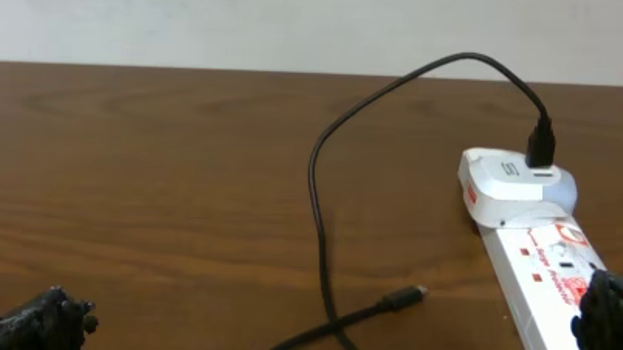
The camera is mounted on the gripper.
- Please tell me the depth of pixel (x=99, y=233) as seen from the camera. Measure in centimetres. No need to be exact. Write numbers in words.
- Thirty-six centimetres.
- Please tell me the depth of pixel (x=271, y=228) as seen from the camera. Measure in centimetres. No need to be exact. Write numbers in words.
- Thirty-seven centimetres.
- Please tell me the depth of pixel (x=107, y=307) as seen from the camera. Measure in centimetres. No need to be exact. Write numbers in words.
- Thirty-one centimetres.
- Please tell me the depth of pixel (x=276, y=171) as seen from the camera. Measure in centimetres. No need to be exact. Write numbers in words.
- Forty-three centimetres.
